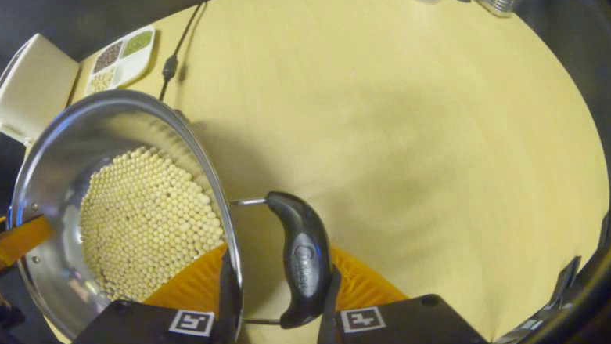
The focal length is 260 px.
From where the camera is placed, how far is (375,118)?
8.27 inches

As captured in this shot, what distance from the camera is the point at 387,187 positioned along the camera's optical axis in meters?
0.194

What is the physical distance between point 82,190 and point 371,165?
11.89 inches

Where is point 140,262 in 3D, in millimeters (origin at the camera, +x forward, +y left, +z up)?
(185, 149, -103)

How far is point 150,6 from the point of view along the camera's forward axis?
29.9cm

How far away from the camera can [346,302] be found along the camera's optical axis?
89 mm

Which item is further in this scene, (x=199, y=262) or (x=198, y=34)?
(x=198, y=34)

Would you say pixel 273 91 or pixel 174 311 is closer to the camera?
pixel 174 311

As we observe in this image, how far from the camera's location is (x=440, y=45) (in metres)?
0.225

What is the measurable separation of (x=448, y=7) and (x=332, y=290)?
40.1 centimetres

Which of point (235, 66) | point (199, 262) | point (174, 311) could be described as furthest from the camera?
point (235, 66)

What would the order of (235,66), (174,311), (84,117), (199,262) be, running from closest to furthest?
(174,311) → (199,262) → (84,117) → (235,66)

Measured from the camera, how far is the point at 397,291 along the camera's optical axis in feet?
0.308

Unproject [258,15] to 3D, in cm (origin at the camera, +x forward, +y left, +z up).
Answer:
(25.8, 5.4, 22.6)

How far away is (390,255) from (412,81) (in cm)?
18.1

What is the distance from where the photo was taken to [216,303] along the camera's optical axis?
0.083 m

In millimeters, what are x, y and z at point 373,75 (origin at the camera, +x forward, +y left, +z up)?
(221, -69, 103)

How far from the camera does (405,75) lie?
0.718 feet

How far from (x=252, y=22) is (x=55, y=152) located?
0.950 feet

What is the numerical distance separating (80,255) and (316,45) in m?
0.386

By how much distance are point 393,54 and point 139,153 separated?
0.283 m

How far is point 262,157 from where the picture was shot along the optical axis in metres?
0.209

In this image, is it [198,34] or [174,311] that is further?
[198,34]
